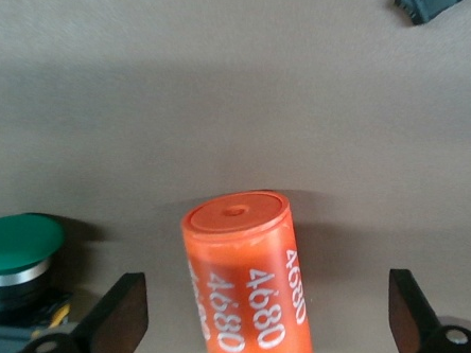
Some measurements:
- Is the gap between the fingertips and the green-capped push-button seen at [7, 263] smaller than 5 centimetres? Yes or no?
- no
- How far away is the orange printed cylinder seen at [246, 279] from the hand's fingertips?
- 0.5 inches
